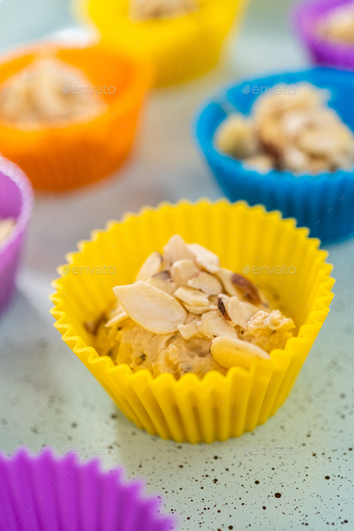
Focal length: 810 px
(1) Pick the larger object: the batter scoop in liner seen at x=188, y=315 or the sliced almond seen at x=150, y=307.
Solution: the batter scoop in liner
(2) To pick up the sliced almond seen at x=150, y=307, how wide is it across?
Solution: 0.010 m
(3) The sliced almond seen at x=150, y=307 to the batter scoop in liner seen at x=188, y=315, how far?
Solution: 0.009 m
